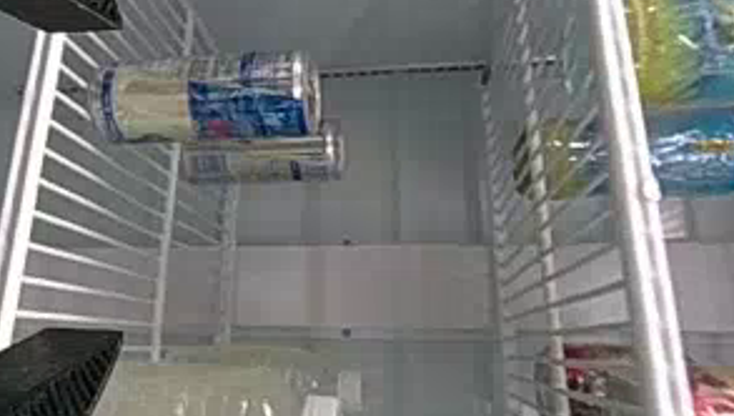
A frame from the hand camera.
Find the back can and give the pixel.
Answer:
x=266, y=156
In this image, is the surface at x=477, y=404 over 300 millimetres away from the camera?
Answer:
yes
